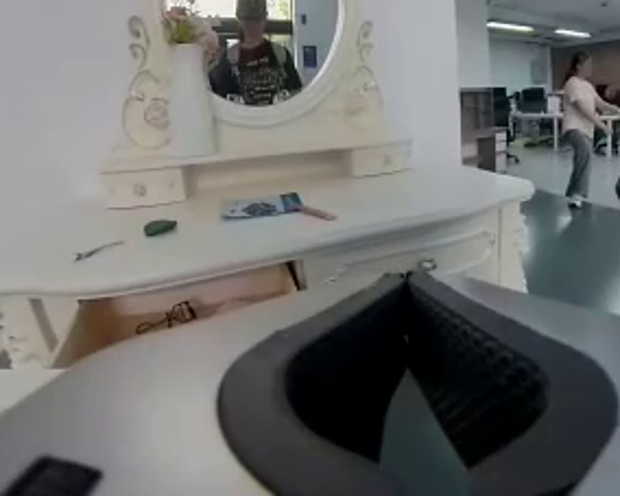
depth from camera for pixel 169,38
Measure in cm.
Around 60.0 centimeters.
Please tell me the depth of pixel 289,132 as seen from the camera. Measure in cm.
It's 81.4 centimeters away.
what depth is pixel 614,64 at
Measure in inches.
About 136.2 inches.
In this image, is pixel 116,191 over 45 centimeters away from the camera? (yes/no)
yes
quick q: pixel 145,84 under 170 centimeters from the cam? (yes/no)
yes
